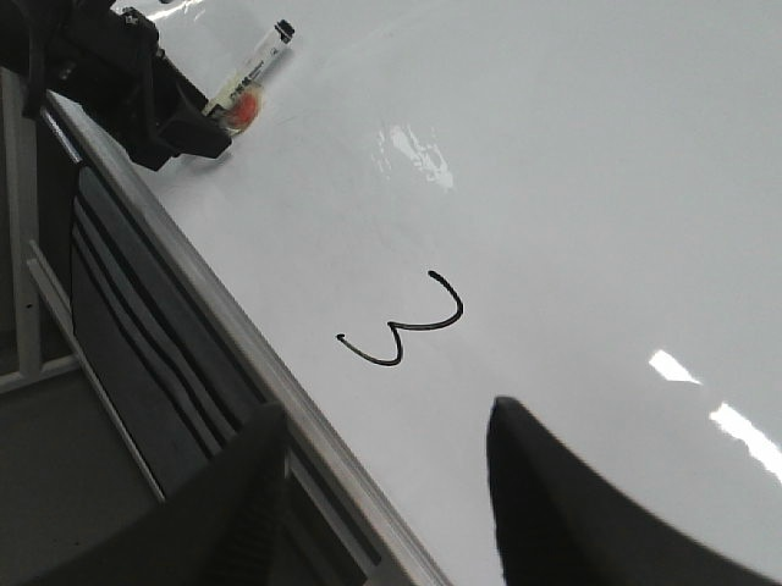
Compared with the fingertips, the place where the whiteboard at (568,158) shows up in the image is higher.
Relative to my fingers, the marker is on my left.
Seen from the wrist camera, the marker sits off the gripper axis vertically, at 3 cm up.
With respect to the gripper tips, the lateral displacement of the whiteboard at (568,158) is 10 cm right.
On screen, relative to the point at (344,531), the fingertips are higher.
